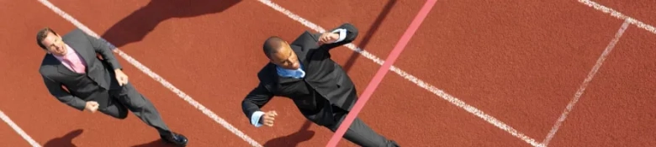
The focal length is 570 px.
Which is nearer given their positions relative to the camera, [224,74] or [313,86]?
[313,86]

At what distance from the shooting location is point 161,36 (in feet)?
26.0

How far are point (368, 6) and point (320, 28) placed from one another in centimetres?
68

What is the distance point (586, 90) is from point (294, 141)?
329 cm

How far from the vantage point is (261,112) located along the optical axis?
4621 millimetres

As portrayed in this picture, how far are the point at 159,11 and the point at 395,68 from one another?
357 centimetres

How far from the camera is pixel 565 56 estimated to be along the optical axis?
637 cm

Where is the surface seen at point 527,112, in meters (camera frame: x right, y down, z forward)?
(2.17, 0.43, 6.16)

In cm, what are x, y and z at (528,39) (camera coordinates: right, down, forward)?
(233, -40, 659)

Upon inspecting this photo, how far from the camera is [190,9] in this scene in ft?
26.3

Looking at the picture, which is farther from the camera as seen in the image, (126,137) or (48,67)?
(126,137)

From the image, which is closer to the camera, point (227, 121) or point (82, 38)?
point (82, 38)

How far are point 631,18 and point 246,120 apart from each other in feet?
15.2

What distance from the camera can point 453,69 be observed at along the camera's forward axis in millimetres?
6605

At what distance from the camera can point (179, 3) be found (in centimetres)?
809

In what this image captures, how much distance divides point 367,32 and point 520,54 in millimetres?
1835

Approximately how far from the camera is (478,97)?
6.36 m

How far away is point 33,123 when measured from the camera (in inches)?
299

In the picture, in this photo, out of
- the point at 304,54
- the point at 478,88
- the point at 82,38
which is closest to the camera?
the point at 304,54

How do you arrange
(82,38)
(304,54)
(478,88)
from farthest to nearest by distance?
(478,88) → (82,38) → (304,54)

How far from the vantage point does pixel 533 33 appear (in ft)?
21.7

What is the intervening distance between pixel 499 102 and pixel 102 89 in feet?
13.8

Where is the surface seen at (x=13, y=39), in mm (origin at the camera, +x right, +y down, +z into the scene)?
(-4669, -500, 8438)
